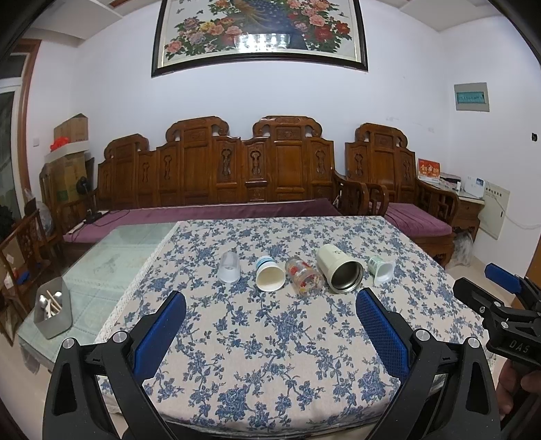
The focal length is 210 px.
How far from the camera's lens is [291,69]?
136.5 centimetres

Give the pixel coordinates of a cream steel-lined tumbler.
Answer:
[338, 268]

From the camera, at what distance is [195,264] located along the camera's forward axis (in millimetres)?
603

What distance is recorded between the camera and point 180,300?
10.4 centimetres

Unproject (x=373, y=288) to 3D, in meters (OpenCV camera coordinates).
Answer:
(0.270, 0.175, 0.487)

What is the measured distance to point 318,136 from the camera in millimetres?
1513

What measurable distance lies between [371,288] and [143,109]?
2.007 meters

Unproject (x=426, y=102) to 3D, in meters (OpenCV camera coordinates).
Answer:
(1.504, -1.173, 1.404)

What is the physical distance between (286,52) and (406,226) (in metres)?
1.552

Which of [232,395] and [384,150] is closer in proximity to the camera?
[232,395]

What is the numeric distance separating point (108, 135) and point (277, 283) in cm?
205.8

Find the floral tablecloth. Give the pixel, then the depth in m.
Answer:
(272, 328), 0.385 m

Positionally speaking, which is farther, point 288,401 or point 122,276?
point 122,276

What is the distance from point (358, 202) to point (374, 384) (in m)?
0.965

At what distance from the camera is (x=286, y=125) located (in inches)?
58.61

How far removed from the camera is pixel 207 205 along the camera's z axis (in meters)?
1.526

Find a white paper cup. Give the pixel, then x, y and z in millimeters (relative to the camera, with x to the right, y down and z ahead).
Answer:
(268, 274), at (-4, 128, 489)

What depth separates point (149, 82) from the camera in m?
1.331

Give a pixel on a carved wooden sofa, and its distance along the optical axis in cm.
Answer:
(237, 177), 155.2 cm

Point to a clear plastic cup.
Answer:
[230,266]

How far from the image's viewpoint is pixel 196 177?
154.4 centimetres

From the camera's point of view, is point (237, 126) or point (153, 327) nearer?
point (153, 327)

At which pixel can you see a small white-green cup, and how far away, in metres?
(380, 268), 0.496 metres
